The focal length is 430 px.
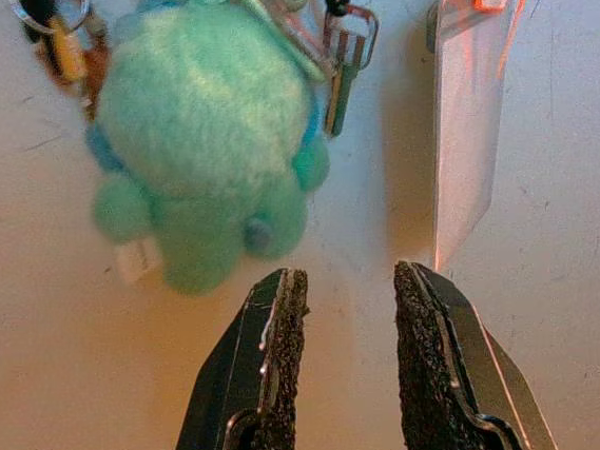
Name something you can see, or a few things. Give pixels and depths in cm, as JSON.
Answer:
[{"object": "key", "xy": [342, 72], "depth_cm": 14.1}, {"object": "plush", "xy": [204, 156], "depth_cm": 11.5}, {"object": "badge", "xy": [466, 115], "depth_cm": 14.1}]

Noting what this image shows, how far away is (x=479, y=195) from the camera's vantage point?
6.57 inches

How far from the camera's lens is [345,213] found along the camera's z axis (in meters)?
0.171

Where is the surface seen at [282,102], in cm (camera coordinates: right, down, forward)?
(-0.5, -3.5, 12.2)

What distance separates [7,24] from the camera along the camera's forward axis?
5.12 inches

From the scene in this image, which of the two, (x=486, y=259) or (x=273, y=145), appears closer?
(x=273, y=145)

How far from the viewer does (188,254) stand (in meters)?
0.141

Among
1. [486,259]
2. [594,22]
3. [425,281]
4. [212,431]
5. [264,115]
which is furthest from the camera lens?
[486,259]

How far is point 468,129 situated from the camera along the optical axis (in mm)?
145

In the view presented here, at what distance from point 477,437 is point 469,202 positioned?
0.113 m

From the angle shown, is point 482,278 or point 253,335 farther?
point 482,278

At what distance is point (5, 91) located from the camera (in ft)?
0.454

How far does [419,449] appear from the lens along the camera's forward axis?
0.082 meters

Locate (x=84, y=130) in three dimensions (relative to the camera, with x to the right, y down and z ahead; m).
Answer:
(-0.073, -0.032, 0.146)

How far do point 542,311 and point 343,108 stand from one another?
0.152 meters

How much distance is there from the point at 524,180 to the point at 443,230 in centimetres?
5.0

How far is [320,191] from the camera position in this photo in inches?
6.42
